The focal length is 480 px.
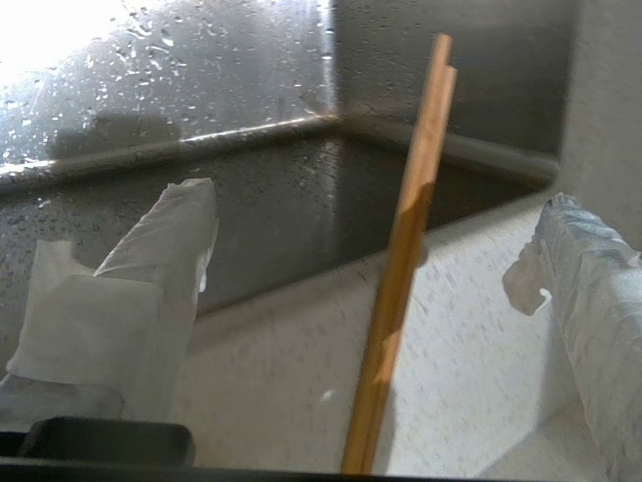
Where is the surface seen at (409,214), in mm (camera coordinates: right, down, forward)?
(33, -10, 179)

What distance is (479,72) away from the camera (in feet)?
0.944

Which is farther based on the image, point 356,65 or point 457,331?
point 356,65

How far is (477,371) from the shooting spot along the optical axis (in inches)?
9.92

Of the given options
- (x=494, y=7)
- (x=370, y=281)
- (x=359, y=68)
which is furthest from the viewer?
(x=359, y=68)

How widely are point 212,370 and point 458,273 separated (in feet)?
0.389

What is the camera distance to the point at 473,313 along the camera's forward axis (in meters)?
0.235

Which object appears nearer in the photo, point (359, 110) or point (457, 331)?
point (457, 331)

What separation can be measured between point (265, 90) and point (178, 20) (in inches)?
3.15

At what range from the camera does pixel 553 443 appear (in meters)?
0.305

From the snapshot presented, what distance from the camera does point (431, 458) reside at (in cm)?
24.9

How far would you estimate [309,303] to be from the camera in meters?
0.175

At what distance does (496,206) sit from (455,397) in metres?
0.100

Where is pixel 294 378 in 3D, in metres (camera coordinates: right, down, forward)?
(-0.010, 0.051, 0.180)

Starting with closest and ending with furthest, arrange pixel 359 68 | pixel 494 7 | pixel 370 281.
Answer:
pixel 370 281, pixel 494 7, pixel 359 68

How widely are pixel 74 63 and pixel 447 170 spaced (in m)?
0.243

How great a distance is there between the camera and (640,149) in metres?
0.282

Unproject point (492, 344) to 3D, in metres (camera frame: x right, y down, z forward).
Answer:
(0.092, 0.055, 0.253)

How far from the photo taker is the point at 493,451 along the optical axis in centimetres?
28.7

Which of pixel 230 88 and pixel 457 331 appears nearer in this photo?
pixel 457 331

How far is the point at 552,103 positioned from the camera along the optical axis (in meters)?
0.256

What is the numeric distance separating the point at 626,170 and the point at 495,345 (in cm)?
13.6

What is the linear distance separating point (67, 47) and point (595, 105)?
0.310 m
